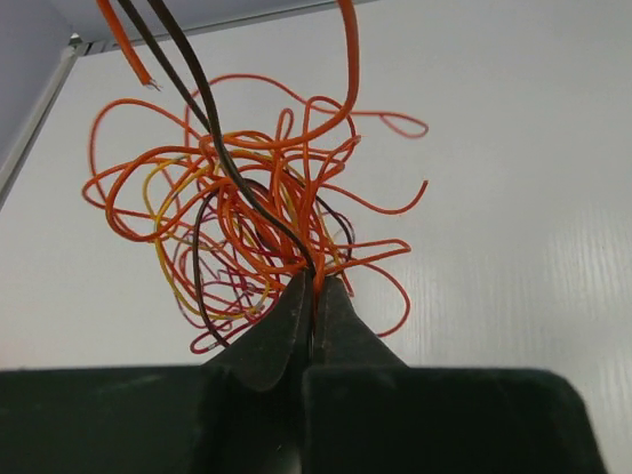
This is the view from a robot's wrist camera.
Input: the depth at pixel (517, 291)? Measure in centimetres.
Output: 30.8
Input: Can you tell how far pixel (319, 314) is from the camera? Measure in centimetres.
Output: 10.7
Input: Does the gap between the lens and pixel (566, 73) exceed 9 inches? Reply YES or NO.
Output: YES
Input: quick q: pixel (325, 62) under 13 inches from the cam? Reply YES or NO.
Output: NO
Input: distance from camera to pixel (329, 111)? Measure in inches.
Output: 17.4
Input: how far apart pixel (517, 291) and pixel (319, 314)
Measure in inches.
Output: 9.7
